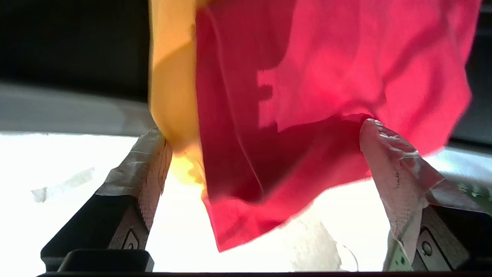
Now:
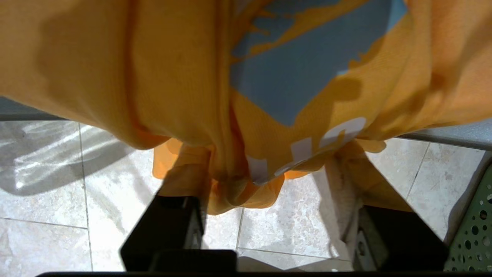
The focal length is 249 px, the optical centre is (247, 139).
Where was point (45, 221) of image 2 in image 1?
out of view
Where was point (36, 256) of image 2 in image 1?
out of view
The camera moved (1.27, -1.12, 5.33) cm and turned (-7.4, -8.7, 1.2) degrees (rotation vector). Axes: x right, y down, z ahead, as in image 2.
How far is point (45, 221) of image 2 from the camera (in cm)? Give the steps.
In image 1: out of view, so can't triangulate
Depth by eye ≈ 55.7 cm
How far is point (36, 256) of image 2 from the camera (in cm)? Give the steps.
In image 1: out of view, so can't triangulate
Depth by eye ≈ 57.9 cm
